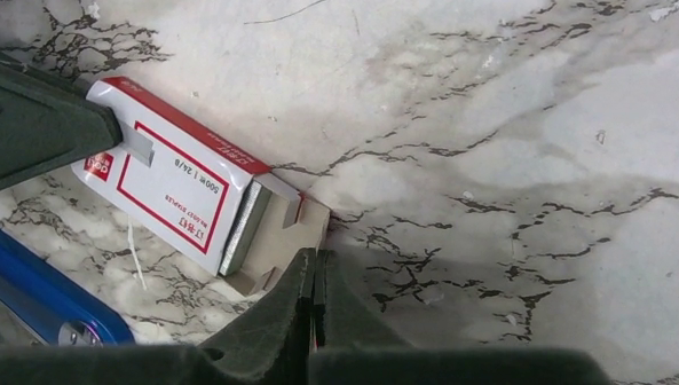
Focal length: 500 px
Of point (109,109) and point (551,146), which is a longer way from the camera? Format: JSON
Answer:
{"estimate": "point (109,109)"}
How far away does point (376,75) sit from the point where this was shot (metres)? Format: JSON
Answer:
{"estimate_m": 0.136}
What depth would a depth sensor at the camera report for point (253,309) (metres)? Format: JSON
Answer:
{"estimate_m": 0.097}
If I'm looking through this camera, how far away is point (181,85) (metres)? Format: JSON
Answer:
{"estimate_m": 0.166}
which is deeper point (29,62) or point (660,353)
Format: JSON
Answer:
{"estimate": "point (29,62)"}
Point (29,62) from point (253,309), distance (metres)? Format: JSON
Answer:
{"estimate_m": 0.165}
